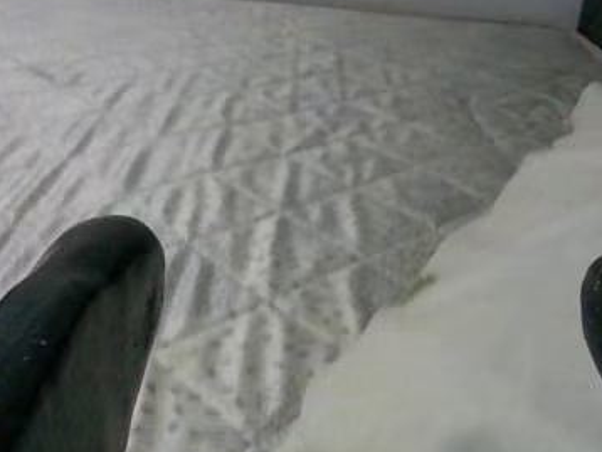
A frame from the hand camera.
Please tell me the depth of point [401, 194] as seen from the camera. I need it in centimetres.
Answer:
67.2
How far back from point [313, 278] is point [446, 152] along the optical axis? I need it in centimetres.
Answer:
24.0
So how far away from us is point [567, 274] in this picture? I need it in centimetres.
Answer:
29.4
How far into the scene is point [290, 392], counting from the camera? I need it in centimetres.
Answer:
42.4
